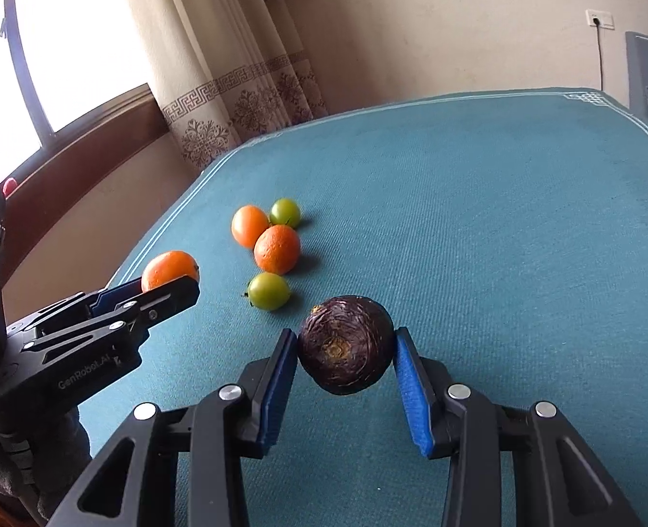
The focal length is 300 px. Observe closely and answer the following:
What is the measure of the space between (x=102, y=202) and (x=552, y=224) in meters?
0.747

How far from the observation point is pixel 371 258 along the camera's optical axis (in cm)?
22.0

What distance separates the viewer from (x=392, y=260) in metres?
0.211

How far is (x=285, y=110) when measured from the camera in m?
1.061

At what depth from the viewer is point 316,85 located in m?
1.302

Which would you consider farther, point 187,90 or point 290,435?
point 187,90

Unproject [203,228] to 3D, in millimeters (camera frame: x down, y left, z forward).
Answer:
(-45, 154, 356)

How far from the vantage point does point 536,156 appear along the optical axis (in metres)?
0.233

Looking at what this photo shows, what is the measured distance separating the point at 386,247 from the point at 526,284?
108mm

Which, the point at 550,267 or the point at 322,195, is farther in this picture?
the point at 322,195

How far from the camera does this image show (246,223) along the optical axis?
264 millimetres

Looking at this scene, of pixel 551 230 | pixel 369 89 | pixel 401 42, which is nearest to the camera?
pixel 551 230

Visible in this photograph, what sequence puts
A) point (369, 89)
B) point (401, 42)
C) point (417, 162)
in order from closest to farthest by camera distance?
1. point (417, 162)
2. point (401, 42)
3. point (369, 89)

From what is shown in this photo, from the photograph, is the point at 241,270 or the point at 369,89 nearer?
the point at 241,270

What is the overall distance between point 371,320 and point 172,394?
0.177 m

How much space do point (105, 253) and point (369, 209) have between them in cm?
57.5

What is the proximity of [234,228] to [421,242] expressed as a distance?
0.554 ft

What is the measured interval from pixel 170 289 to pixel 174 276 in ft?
0.062

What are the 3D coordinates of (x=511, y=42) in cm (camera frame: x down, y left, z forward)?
(-102.2, -83.5, 86.1)

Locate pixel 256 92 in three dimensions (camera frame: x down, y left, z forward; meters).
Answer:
(-0.497, 0.204, 0.746)

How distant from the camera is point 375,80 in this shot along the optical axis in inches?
48.69

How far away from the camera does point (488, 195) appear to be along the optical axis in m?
0.220

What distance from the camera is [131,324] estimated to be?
111mm
